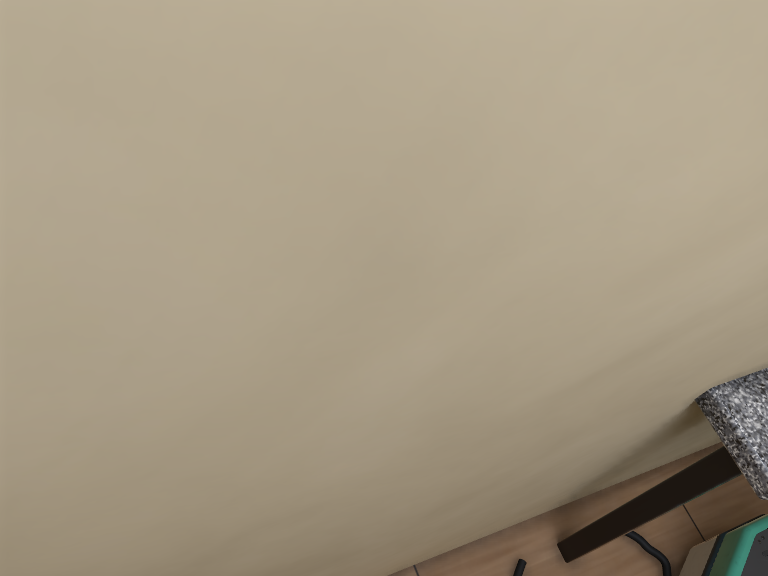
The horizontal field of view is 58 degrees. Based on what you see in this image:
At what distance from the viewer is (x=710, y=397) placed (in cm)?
108.2

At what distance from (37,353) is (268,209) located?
0.400ft

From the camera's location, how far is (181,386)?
1.236 ft

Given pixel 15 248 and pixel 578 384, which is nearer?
pixel 15 248

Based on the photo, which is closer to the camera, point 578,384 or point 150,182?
point 150,182

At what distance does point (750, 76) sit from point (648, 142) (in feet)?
0.179

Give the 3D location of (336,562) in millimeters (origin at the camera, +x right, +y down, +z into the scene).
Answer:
(-76, 439, 1100)

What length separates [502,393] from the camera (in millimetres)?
640

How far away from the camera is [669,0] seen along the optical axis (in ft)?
0.864

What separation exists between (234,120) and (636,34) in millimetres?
163

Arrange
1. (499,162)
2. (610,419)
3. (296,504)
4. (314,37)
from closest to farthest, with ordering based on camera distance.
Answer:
(314,37), (499,162), (296,504), (610,419)

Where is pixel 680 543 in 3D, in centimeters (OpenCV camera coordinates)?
(75.3, 64.9, 174.6)

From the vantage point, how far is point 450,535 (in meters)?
1.370

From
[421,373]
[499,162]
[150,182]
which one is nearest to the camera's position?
[150,182]

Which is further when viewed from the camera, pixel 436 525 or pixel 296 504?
pixel 436 525

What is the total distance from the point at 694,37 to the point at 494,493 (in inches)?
37.53

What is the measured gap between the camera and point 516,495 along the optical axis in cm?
125.3

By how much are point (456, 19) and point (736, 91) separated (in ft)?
0.614

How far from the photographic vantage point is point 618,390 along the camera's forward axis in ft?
2.716

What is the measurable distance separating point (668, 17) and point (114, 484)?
1.380 ft

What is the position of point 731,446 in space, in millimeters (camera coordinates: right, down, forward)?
(538, 245, 1064)

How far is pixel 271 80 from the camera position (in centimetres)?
22.1

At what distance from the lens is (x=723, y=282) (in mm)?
614
